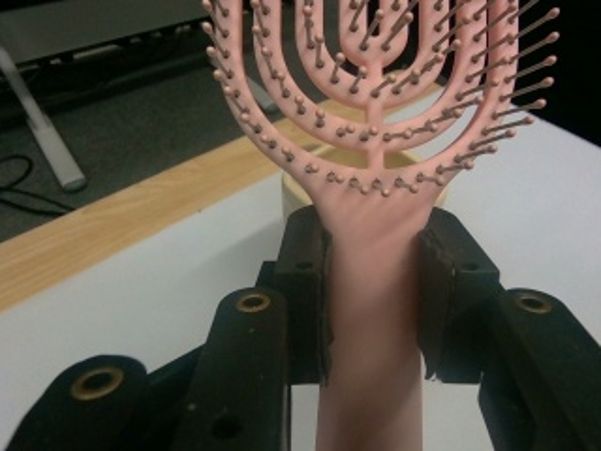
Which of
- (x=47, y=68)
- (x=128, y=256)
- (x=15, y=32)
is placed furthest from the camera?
(x=47, y=68)

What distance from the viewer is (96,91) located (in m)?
1.75

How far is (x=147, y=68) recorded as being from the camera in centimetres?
186.1

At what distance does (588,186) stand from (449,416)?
29.9cm

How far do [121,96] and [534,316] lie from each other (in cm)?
189.6

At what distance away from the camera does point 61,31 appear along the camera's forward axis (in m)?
1.41

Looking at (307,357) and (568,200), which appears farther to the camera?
(568,200)

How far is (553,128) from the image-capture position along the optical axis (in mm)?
472

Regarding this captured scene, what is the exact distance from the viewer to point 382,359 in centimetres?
9.1

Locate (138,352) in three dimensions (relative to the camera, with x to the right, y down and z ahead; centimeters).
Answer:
(-11.5, 9.0, 29.7)

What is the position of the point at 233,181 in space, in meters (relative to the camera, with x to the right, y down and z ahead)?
(-0.070, -0.047, 0.442)

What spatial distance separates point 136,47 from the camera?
1.98 meters

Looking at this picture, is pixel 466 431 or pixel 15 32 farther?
pixel 15 32

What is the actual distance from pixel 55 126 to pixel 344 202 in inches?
70.26

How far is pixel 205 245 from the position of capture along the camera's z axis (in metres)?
0.36

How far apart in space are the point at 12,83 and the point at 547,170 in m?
1.60

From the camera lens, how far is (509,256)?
1.132 feet

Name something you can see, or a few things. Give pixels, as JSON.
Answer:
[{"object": "cup", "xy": [295, 194]}]
